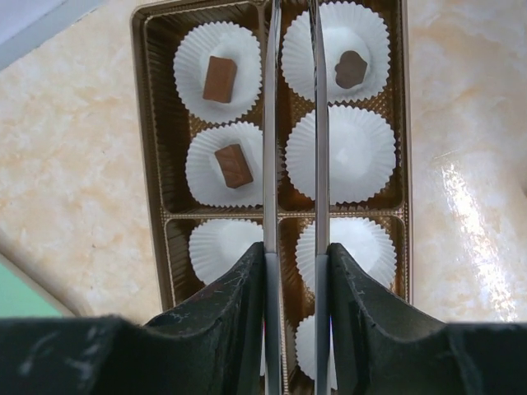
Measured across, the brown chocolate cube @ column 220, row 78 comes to 23 millimeters.
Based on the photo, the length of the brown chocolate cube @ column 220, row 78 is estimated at 35 millimeters.
